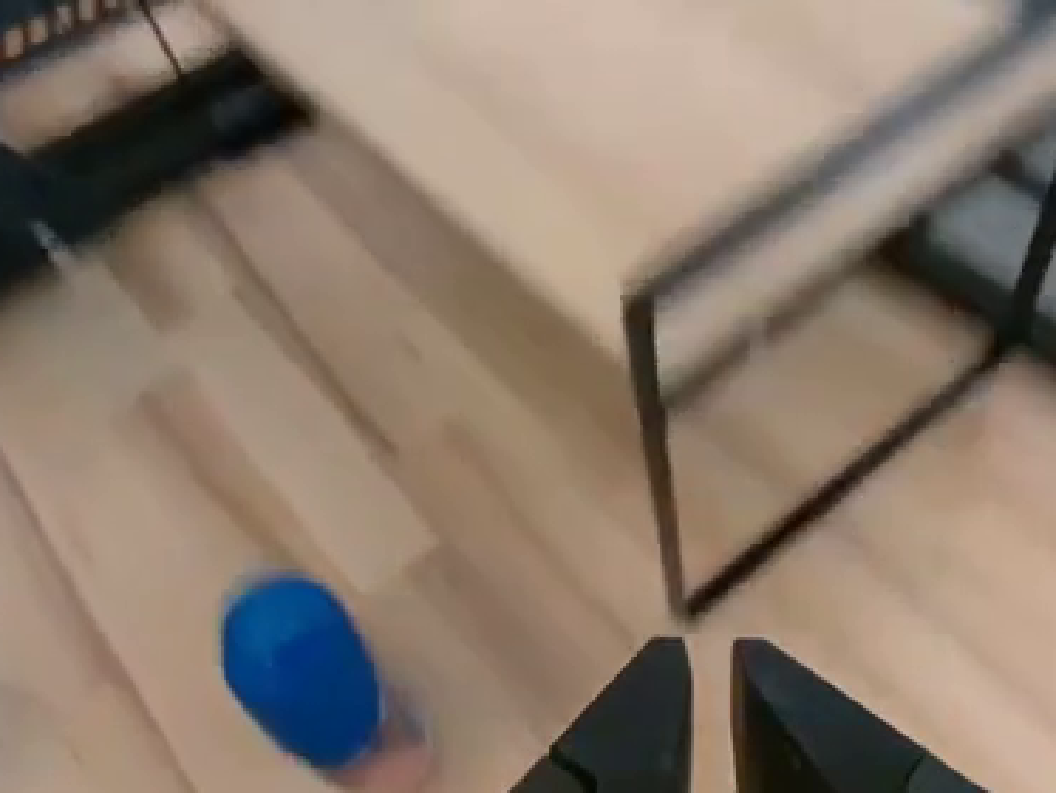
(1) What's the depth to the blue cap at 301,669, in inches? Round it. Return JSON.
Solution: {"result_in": 11}
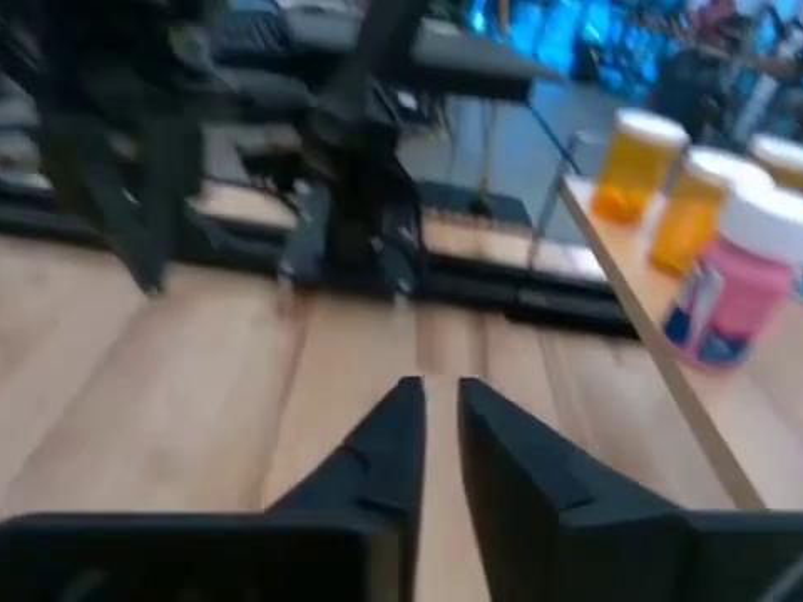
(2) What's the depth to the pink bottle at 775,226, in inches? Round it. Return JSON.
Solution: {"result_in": 9}
